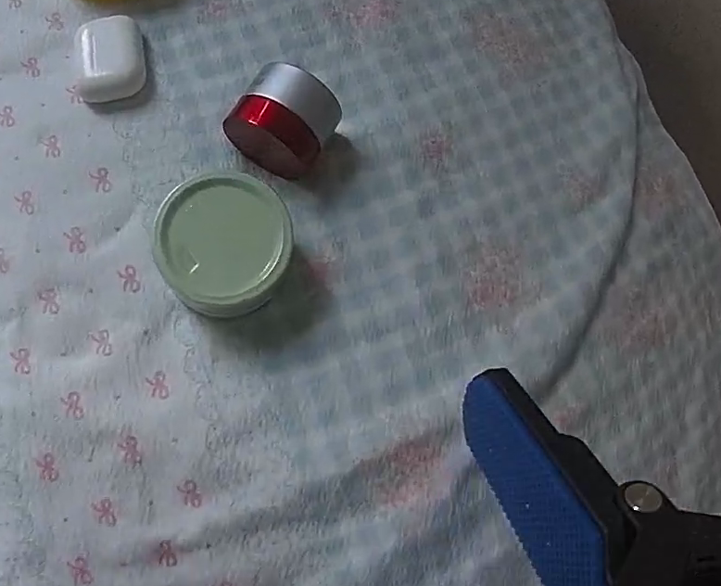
I'd like the distance from the camera to the surface at (425, 520). (Unit: centimeters) Answer in JSON.
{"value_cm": 28.8}
How far back from the lens is the surface at (395, 571) (centimeters)? Answer in JSON.
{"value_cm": 28.1}
What's the camera depth reading for the surface at (122, 101) (centimeters)? Answer in JSON.
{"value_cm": 30.2}
I need to know if the surface at (675, 397) is closer than 20 cm to the camera. Answer in JSON.
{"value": false}
